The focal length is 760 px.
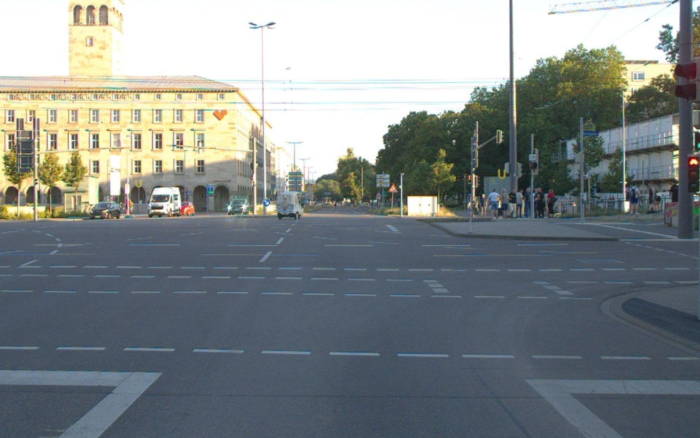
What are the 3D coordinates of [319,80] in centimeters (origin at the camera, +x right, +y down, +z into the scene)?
(-144, -624, 3588)

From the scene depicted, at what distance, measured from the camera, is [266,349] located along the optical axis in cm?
789

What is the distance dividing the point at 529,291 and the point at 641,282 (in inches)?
115

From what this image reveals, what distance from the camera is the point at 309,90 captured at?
38.5m

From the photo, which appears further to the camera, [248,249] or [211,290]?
[248,249]

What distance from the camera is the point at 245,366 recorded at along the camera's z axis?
7.36 metres

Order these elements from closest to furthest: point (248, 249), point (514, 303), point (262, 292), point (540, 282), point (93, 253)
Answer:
1. point (514, 303)
2. point (262, 292)
3. point (540, 282)
4. point (93, 253)
5. point (248, 249)

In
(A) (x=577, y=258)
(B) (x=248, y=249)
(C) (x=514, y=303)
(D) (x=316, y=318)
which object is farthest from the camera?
(B) (x=248, y=249)

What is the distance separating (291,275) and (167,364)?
26.0ft

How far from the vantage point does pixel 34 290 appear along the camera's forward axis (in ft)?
40.9

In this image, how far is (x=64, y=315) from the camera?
388 inches

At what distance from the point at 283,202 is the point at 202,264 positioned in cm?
3189

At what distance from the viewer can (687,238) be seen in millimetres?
23670

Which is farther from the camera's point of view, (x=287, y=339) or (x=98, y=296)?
(x=98, y=296)

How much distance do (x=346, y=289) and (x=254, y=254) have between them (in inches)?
288

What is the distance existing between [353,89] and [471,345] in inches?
1237

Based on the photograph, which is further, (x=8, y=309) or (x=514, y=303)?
(x=514, y=303)

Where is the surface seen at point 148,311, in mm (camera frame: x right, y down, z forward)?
(-2739, 1188, 10312)

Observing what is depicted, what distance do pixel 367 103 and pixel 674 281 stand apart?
76.4ft

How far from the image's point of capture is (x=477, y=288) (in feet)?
43.3

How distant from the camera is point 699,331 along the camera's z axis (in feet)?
30.0

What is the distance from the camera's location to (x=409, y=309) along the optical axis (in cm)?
1083

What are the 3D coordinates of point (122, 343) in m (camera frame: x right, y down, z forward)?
(-2.40, 1.25, 8.03)
